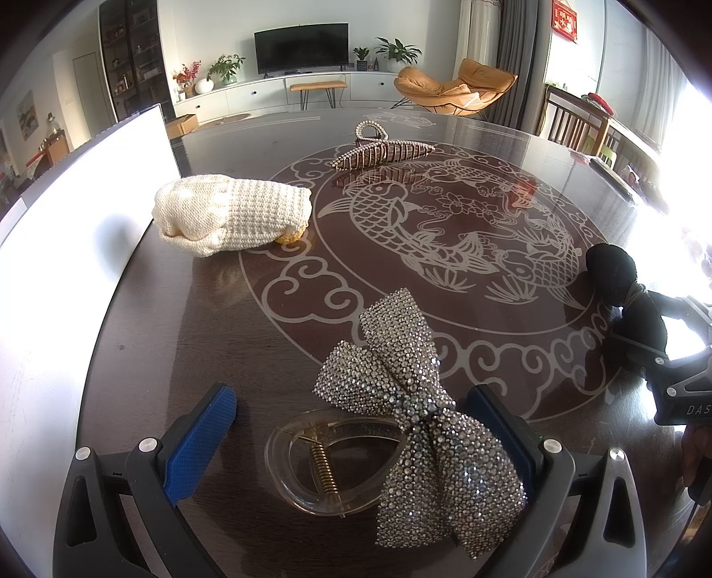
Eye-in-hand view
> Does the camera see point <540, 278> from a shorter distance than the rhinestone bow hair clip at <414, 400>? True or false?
false
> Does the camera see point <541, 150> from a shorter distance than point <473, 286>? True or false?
false
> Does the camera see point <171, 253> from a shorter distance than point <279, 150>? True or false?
true
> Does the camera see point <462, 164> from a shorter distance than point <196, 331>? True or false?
false
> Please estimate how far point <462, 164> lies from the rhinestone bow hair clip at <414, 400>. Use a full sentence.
Measured point to point, point <462, 164> and the rhinestone bow hair clip at <414, 400> are 28.4 centimeters apart.
